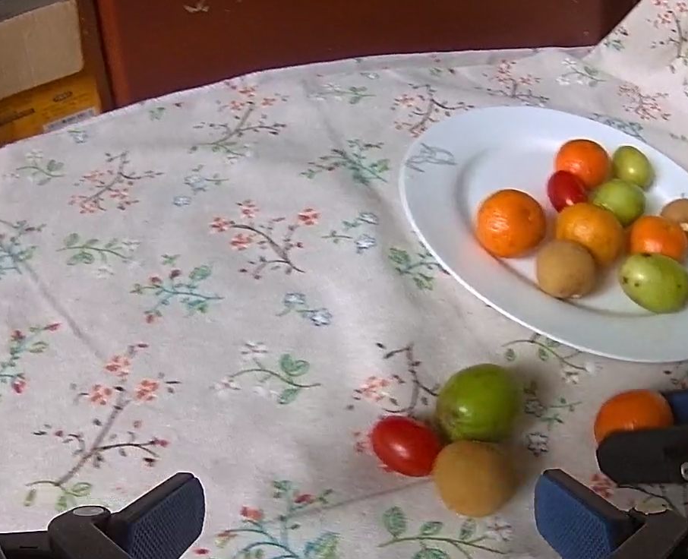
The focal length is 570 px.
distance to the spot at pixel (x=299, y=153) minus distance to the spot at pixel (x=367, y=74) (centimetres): -6.1
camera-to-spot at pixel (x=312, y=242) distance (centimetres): 27.6
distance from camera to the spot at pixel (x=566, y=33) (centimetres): 42.8
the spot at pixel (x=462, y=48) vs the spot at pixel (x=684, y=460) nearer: spot at pixel (x=684, y=460)
